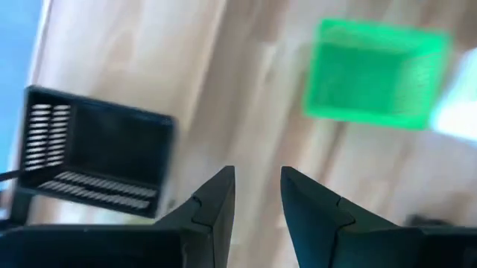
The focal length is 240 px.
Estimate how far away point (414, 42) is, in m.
0.291
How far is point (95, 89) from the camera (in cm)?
33.1
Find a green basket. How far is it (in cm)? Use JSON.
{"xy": [378, 62], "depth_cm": 33.5}
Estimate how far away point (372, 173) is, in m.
0.354
